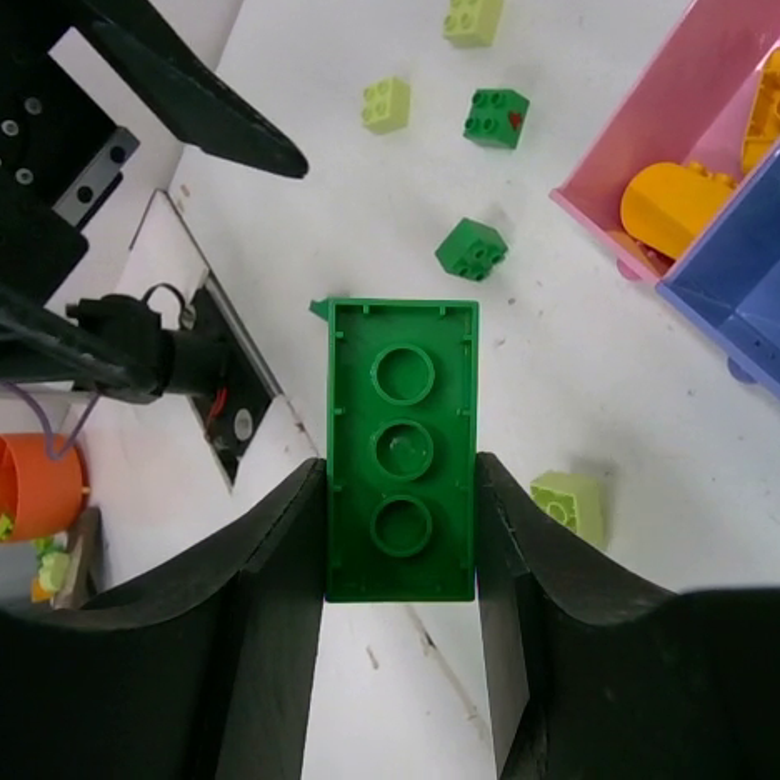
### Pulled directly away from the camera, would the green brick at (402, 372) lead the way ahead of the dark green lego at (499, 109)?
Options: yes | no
no

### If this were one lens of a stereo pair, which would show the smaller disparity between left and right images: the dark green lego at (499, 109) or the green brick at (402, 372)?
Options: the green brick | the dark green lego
the dark green lego

